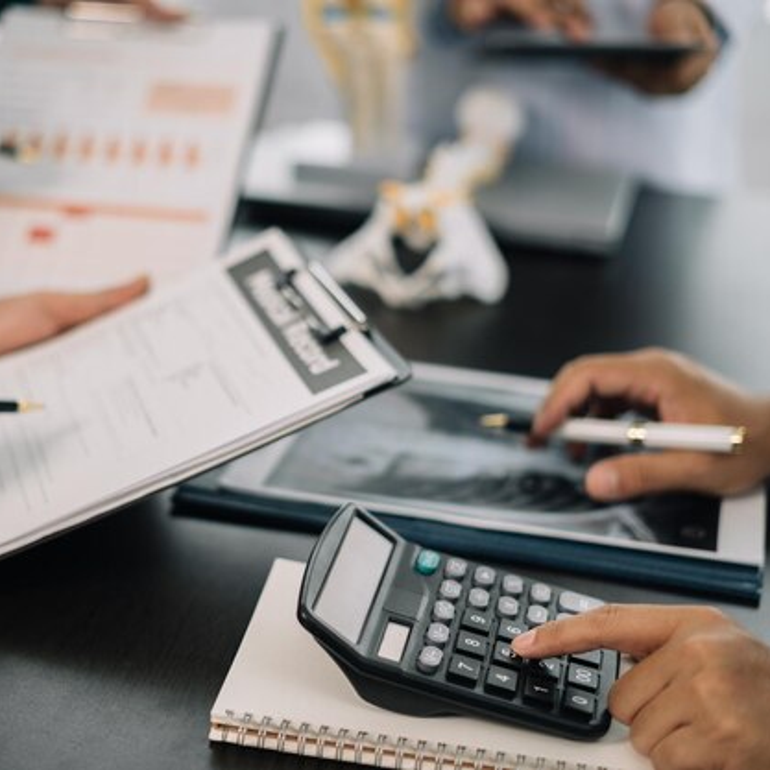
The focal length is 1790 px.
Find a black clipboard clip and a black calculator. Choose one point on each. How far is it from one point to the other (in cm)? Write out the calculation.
Black clipboard clip: pixel (312, 311), depth ≈ 93.9 cm
Black calculator: pixel (445, 634), depth ≈ 81.1 cm
Offset in the image plane ≈ 16.2 cm
Depth offset = 93.9 - 81.1 = 12.8 cm
Distance = √(offset in the image plane² + depth offset²) = √(16.2² + 12.8²) = 20.6 cm
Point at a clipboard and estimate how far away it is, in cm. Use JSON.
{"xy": [132, 409], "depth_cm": 93.3}
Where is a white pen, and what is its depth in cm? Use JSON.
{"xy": [634, 433], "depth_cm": 95.4}
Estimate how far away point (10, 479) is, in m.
0.918
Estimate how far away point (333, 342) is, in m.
0.908
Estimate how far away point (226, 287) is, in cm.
100.4
